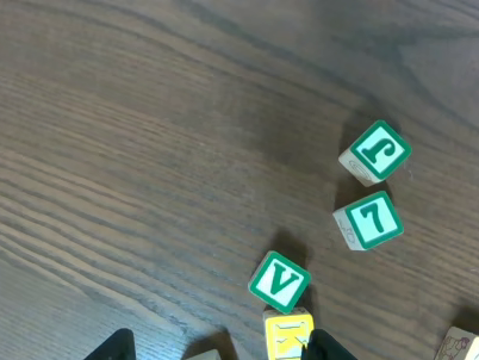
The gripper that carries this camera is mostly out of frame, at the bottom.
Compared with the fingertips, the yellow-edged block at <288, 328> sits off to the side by 4.7cm to the right.
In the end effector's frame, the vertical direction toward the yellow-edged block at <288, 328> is down.
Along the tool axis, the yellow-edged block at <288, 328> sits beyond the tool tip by 11.7cm.
